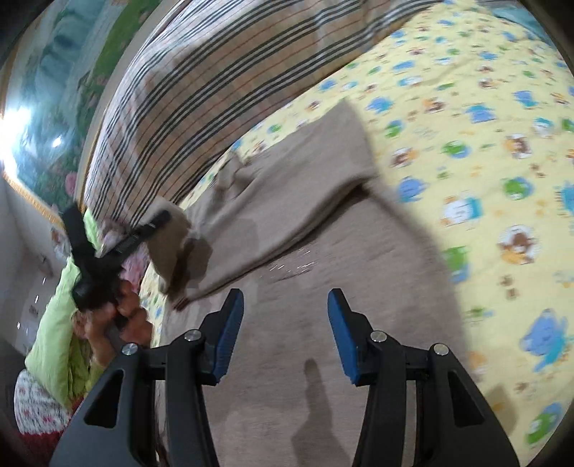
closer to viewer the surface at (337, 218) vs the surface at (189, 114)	The surface at (337, 218)
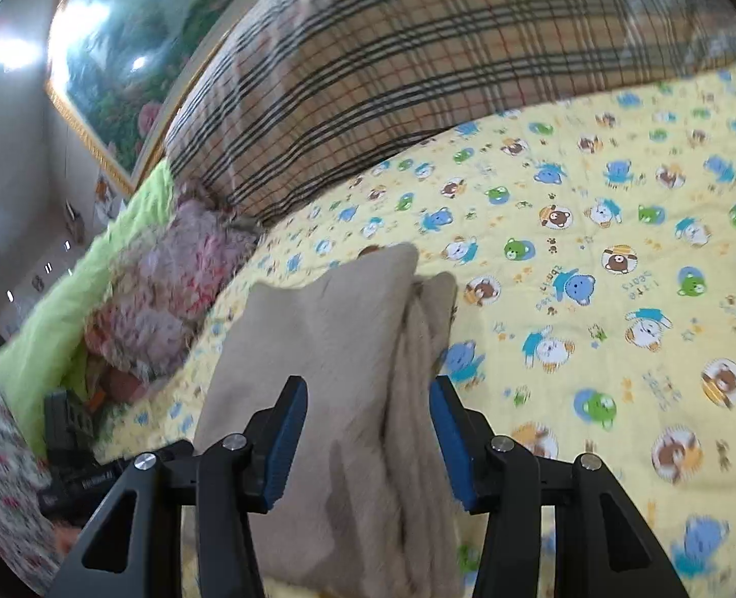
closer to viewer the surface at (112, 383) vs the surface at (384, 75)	The surface at (384, 75)
